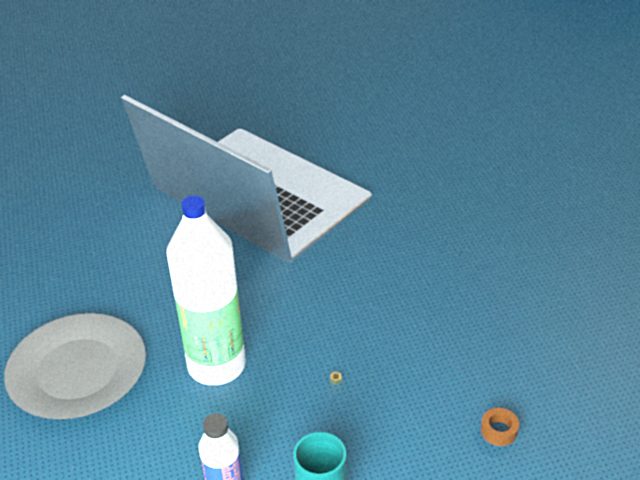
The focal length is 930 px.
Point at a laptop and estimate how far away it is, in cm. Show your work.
Location: (245, 183)
Edge pixels: (133, 129), (332, 229)
Size in the image = √((332 − 133)² + (229 − 129)²) = 223 px
Physical size ≈ 39.1 cm
Depth = focal length × physical size / size in the image = 930 × 39.1 / 223 = 163.1 cm
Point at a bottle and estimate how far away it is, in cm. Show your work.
Location: (206, 296)
Edge pixels: (174, 294), (236, 285)
Size in the image = √((236 − 174)² + (294 − 285)²) = 63 px
Physical size ≈ 8.6 cm
Depth = focal length × physical size / size in the image = 930 × 8.6 / 63 = 127.0 cm
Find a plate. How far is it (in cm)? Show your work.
Location: (74, 366)
Edge pixels: (6, 389), (142, 343)
Size in the image = √((142 − 6)² + (389 − 343)²) = 144 px
Physical size ≈ 20.7 cm
Depth = focal length × physical size / size in the image = 930 × 20.7 / 144 = 133.7 cm
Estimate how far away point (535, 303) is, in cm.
149.0
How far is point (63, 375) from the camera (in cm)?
139.5
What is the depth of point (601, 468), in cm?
125.3
